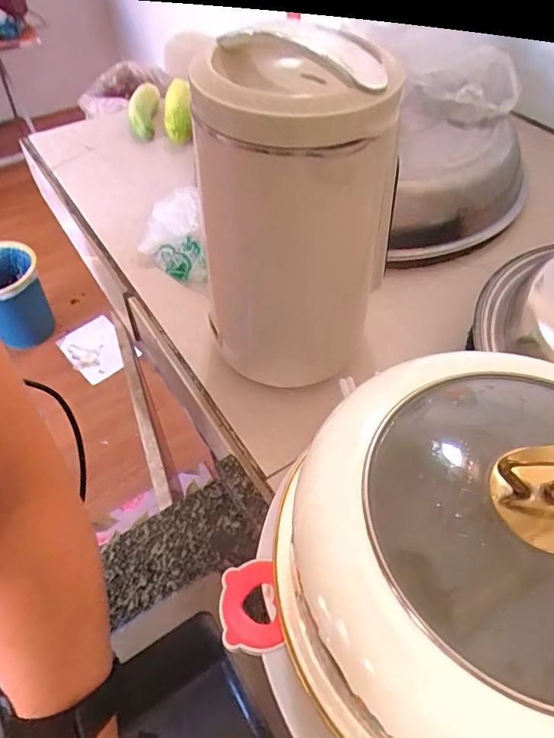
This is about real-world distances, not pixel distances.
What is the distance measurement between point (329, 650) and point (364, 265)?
0.352 m

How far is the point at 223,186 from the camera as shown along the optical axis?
0.367 m

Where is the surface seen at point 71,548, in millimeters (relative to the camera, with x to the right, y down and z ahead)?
(-123, 108, 287)

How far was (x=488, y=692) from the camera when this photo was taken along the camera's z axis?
7.04 inches

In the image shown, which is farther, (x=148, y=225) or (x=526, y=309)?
(x=148, y=225)

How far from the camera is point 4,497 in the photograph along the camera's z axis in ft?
0.864

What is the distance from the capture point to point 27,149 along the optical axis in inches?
32.16

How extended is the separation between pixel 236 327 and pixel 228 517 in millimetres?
194

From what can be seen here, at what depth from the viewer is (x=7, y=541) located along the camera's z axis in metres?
0.268

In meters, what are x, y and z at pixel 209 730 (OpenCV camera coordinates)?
(-0.075, 0.404, 0.536)

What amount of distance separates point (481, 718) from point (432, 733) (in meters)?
0.020

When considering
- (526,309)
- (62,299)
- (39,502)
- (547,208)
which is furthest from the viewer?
(62,299)

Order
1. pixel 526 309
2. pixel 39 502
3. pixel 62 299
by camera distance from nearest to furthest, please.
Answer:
1. pixel 39 502
2. pixel 526 309
3. pixel 62 299

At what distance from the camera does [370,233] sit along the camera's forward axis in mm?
428

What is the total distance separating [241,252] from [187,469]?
97.5 cm

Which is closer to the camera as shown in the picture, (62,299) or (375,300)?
(375,300)

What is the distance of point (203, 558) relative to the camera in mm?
453

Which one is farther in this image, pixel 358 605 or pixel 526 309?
pixel 526 309

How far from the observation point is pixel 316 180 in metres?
0.334

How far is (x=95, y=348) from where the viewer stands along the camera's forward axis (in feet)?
5.025

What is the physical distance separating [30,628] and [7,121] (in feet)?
7.750

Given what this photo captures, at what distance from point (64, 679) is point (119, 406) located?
126.5cm

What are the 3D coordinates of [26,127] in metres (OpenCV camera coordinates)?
(-1.036, -0.998, 1.985)
